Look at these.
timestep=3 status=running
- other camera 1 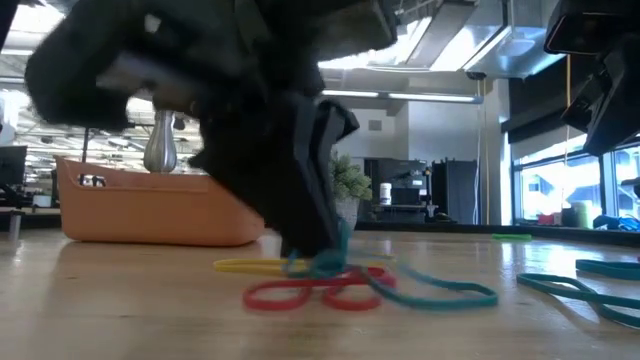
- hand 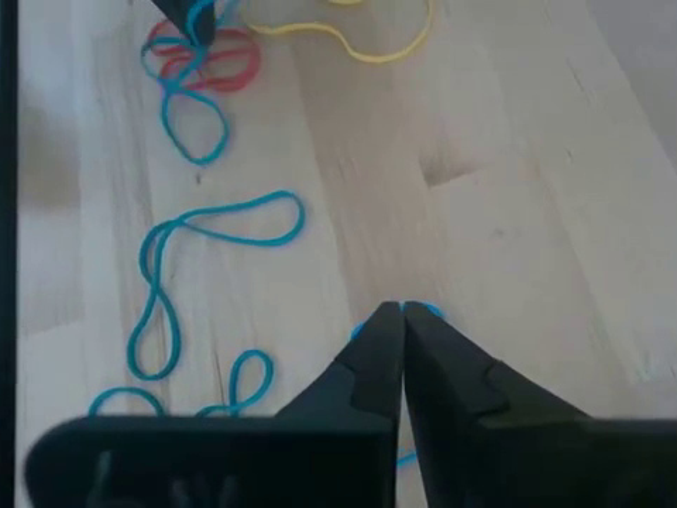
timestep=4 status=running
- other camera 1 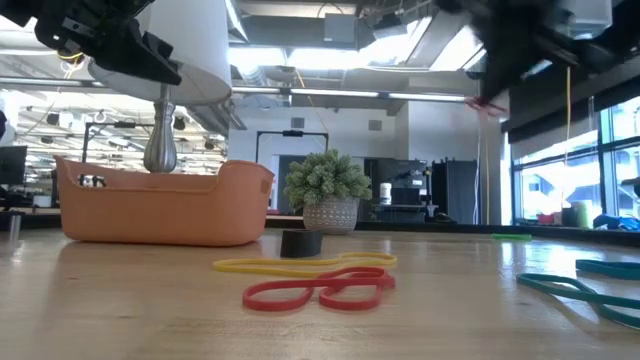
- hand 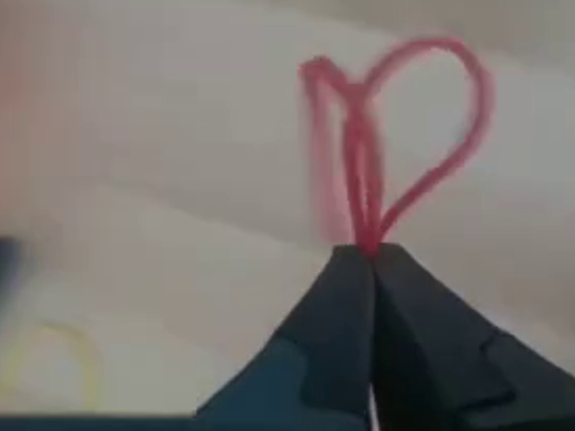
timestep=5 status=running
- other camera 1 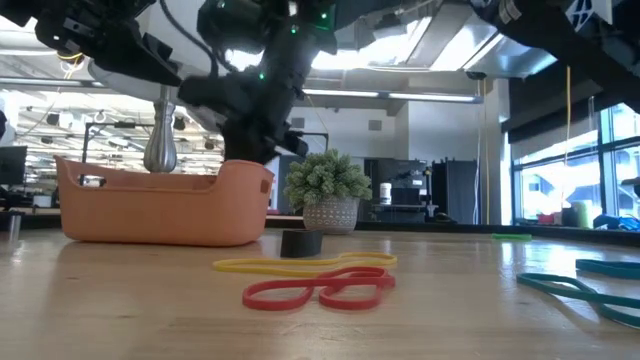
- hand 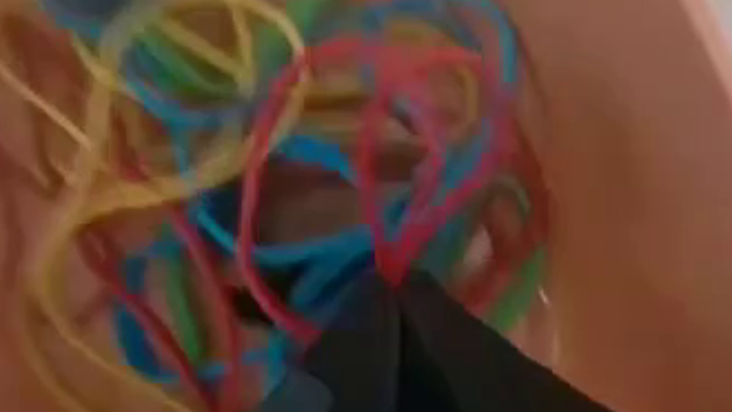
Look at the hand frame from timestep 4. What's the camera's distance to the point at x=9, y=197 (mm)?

309

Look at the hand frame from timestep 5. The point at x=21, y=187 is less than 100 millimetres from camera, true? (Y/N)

N

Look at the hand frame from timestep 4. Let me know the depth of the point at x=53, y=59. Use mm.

311

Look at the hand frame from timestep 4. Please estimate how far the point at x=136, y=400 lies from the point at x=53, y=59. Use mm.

157

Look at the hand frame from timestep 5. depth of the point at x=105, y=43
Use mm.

145

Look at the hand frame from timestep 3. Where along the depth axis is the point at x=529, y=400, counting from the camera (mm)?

62

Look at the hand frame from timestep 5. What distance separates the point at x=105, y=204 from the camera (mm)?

148

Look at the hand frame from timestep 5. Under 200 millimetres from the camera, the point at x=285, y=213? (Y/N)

Y

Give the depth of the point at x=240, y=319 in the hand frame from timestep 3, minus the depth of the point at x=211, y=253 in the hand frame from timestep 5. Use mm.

64

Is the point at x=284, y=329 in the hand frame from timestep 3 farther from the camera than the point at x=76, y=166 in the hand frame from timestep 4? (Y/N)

N

